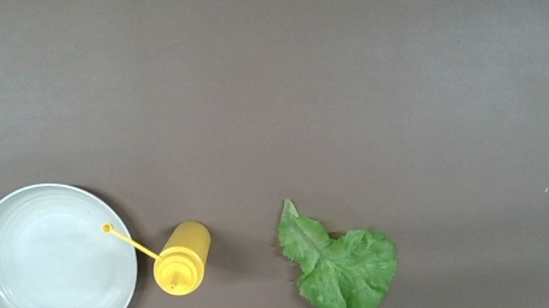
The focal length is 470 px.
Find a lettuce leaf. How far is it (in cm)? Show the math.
Pixel: (342, 265)
Edge pixels: (280, 247), (389, 286)
Size in the image = √((389 − 280)² + (286 − 247)²) = 116 px
Physical size ≈ 14.1 cm
Distance from the camera = focal length × physical size ÷ size in the image = 470 × 14.1 ÷ 116 = 57.1 cm
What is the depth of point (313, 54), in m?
0.54
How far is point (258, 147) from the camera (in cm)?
55.9
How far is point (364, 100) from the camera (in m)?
0.55
